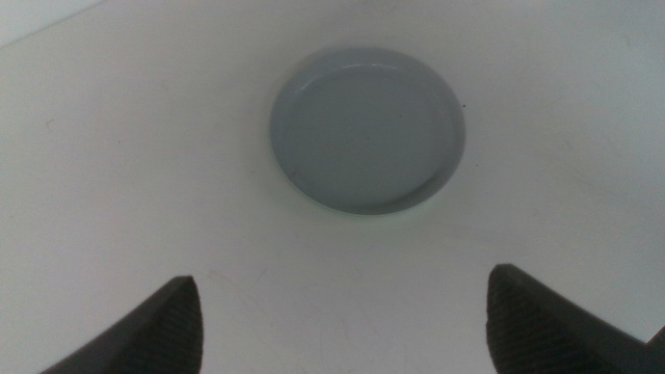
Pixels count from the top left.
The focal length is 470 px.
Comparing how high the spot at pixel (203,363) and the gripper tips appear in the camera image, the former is lower.
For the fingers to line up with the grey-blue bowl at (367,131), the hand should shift 3.2 centimetres to the right.
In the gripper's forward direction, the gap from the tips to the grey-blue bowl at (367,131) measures 36.8 centimetres.
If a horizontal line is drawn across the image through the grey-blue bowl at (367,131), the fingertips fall below it.
